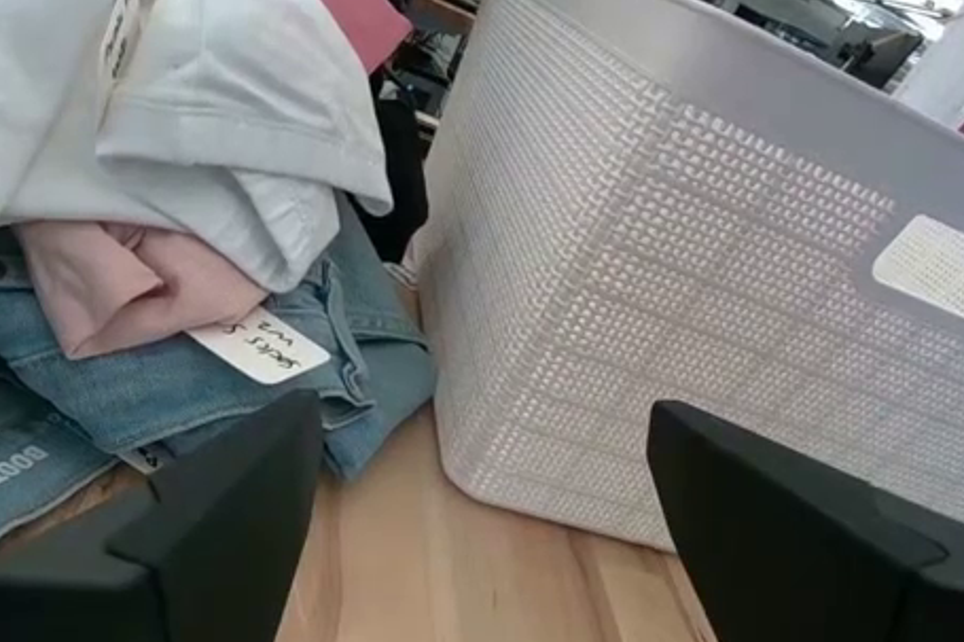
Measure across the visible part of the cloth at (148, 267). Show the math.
Physical size ≈ 6.1 cm
Edge pixels: (36, 296), (213, 251)
Size in pixels = √((213 - 36)² + (296 - 251)²) = 183 px
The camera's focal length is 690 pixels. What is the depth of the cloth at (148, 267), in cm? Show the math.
Depth = focal length × physical size / size in pixels = 690 × 6.1 / 183 = 23.0 cm
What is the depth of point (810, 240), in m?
0.24
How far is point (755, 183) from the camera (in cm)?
22.8
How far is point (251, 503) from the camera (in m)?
0.08
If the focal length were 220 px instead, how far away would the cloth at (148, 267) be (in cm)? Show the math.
Depth = focal length × physical size / size in pixels = 220 × 6.1 / 183 = 7.3 cm
